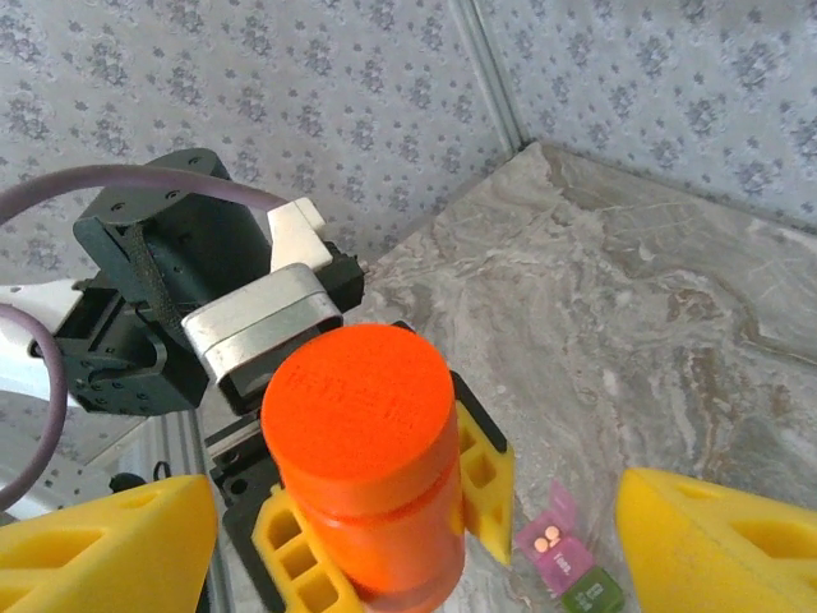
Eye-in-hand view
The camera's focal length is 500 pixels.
- Which direction should the orange cap located at (359, 418) be nudged, left or right, to bring it sideways toward the green cube located at (594, 594) in the picture?
1: left 2: right
- 2: right
- If they were exactly equal in size, which would fill more of the frame: the green cube located at (594, 594) or the orange cap located at (359, 418)?
1: the orange cap 2: the green cube
- 1: the orange cap
- If a printer prints this photo starting from its bottom edge, which of the green cube located at (594, 594) or the orange cap located at (359, 418) gets printed first?
1: the green cube 2: the orange cap
- 1: the green cube
- Suppose a haze effect is added that grows stronger toward the top of the picture; which of the orange cap located at (359, 418) or the green cube located at (594, 594) looks hazier?
1: the orange cap 2: the green cube
- 1: the orange cap
- Were the green cube located at (594, 594) moved across to the gripper's other side, would it appear right of the gripper in the image?
1: no 2: yes
- 1: no
- If a second camera were placed far out along the first camera's view direction, facing back at it, which object would it see as closer, the orange cap located at (359, 418) or the green cube located at (594, 594)?
1: the green cube 2: the orange cap
- 1: the green cube
